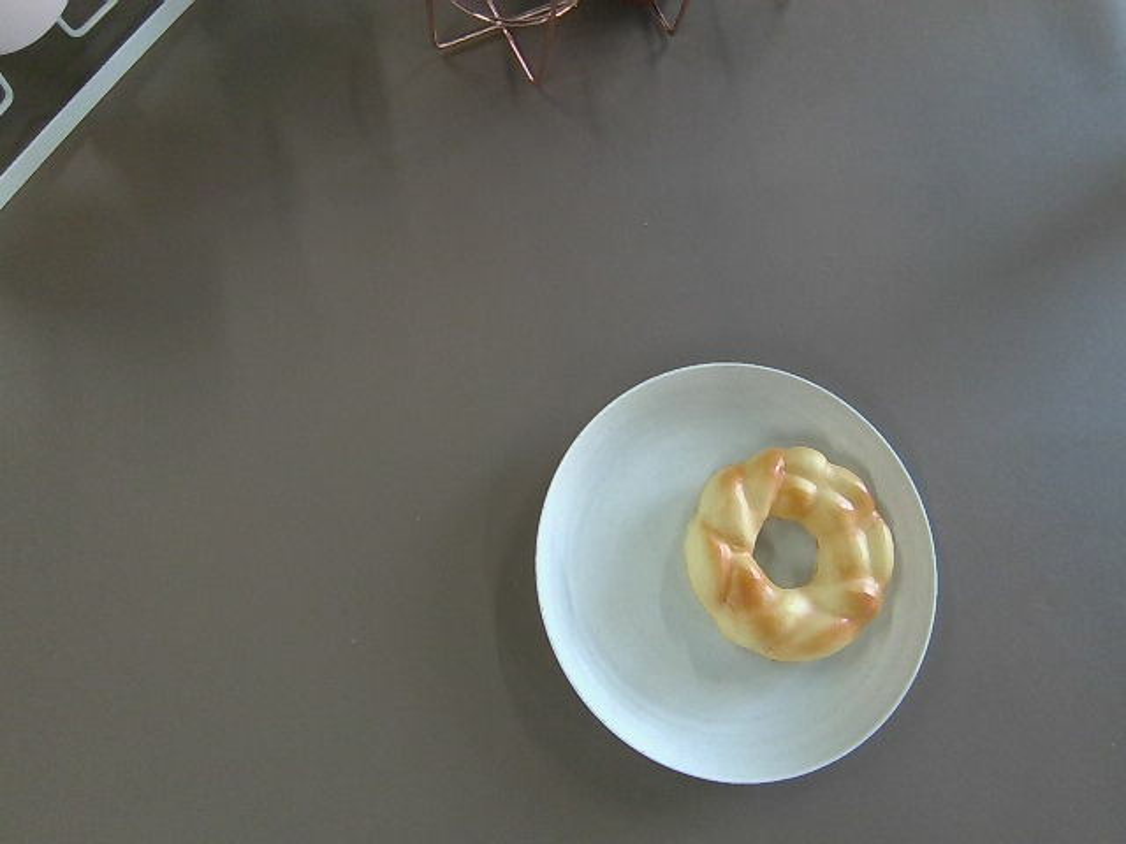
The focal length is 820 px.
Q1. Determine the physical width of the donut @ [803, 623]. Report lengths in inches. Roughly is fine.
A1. Maybe 4 inches.

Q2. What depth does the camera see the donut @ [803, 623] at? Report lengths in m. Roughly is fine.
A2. The depth is 0.39 meters.

